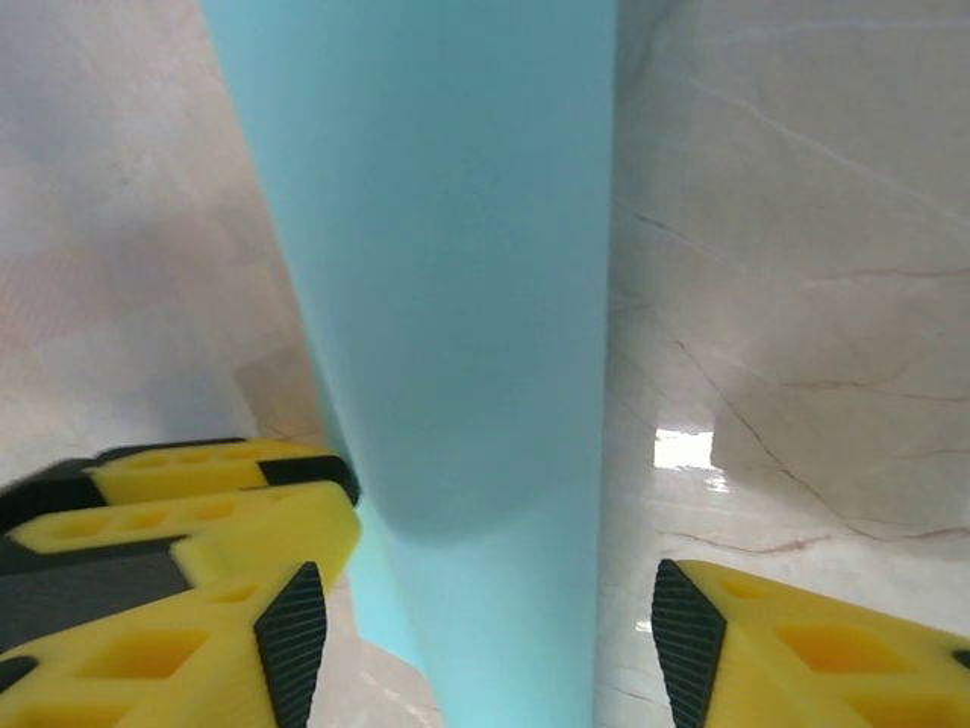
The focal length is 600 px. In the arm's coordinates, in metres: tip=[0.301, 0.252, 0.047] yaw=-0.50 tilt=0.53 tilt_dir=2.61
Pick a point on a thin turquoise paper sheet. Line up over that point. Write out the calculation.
Thin turquoise paper sheet: pixel (429, 137)
Going straight down, the gripper lands at: (569, 481)
Error right in the image ≈ -0.027 m
Error up in the image ≈ 0.064 m
Image right, in the arm's axes = (cos(yaw), sin(yaw)) = (cos(-0.50), sin(-0.50)) = (0.878, -0.479)
Image up, in the arm's axes = (-sin(yaw), cos(yaw)) = (0.479, 0.878)
Move = error right × image right + error up × image up = -0.027 × (0.878, -0.479) + 0.064 × (0.479, 0.878) = (0.007, 0.069) m
New position = tip + move = (0.301, 0.252) + (0.007, 0.069) = (0.308, 0.321) m
Distance to move = √(0.007² + 0.069²) = 0.069 m
Already lined up (within 0.02 m)? 0.069 ≥ 0.02, so no
